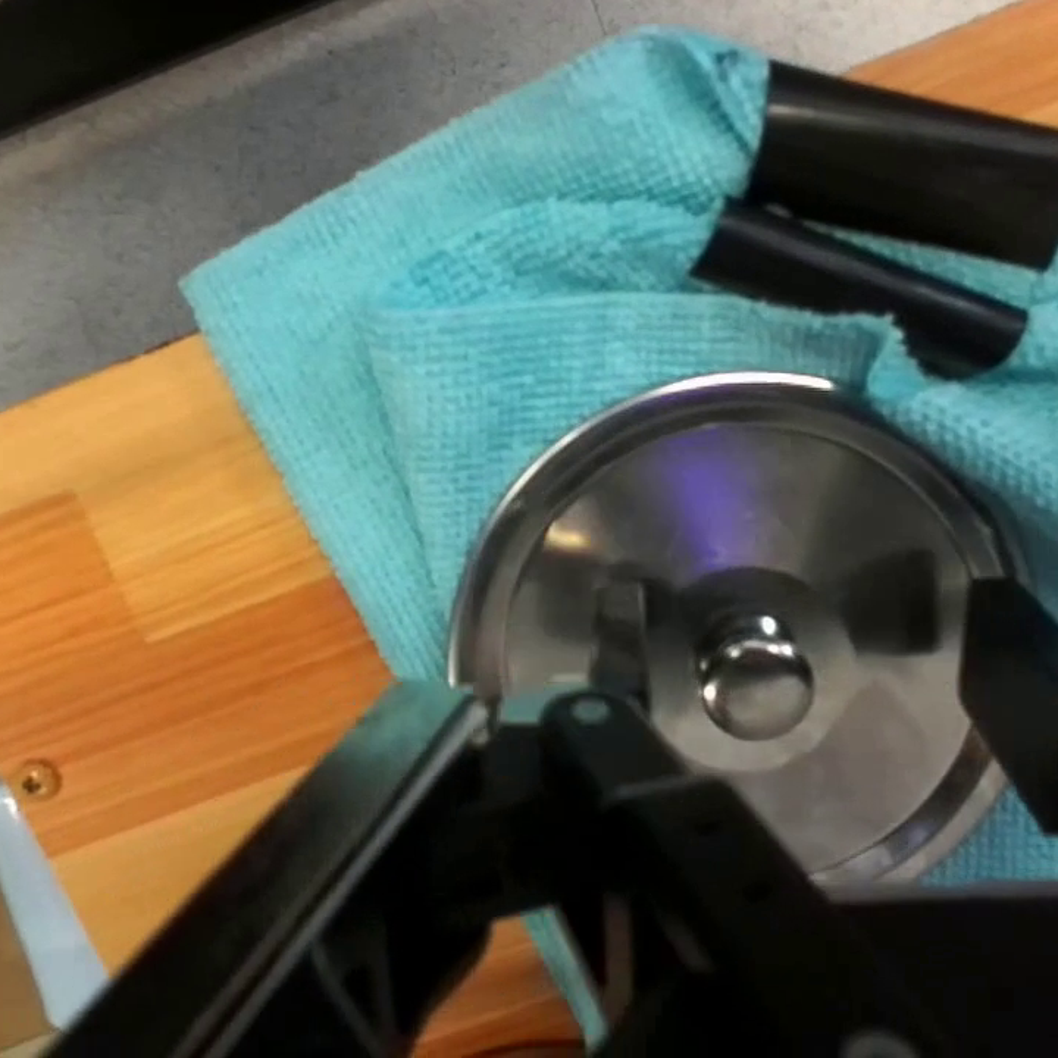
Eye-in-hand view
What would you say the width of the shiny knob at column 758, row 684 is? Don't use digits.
Two centimetres
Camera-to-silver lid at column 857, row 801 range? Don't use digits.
Nineteen centimetres
